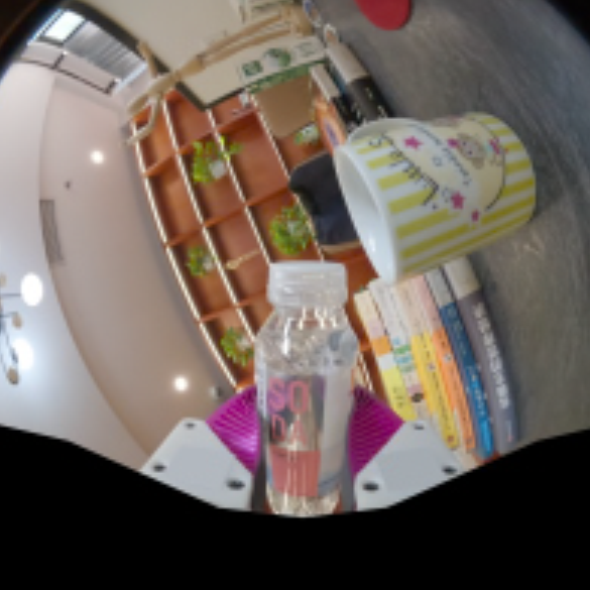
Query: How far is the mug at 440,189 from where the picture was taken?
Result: 9cm.
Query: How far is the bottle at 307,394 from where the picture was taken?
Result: 9cm.
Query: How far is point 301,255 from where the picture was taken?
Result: 234cm.
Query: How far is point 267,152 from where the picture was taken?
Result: 216cm.
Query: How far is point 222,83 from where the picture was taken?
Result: 92cm.
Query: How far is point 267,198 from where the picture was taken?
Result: 216cm.
